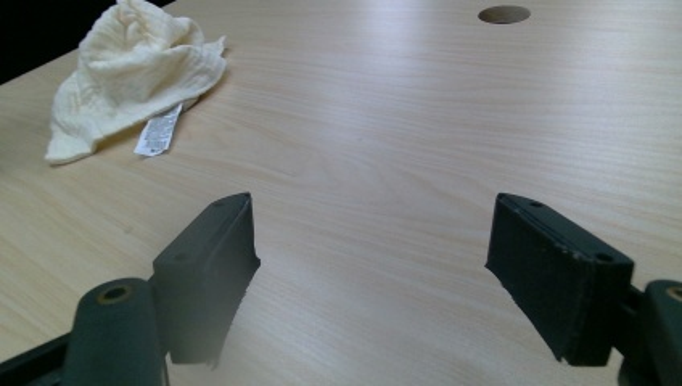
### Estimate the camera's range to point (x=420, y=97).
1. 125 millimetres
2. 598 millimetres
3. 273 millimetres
3

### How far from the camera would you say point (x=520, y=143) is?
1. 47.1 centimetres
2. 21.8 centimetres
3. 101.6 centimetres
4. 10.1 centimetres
2

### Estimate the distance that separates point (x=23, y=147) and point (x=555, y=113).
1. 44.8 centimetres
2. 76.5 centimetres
1

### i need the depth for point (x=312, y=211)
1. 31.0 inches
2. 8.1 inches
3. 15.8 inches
2

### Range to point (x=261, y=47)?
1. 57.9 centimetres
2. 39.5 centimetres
2

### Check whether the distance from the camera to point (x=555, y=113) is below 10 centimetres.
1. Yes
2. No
2

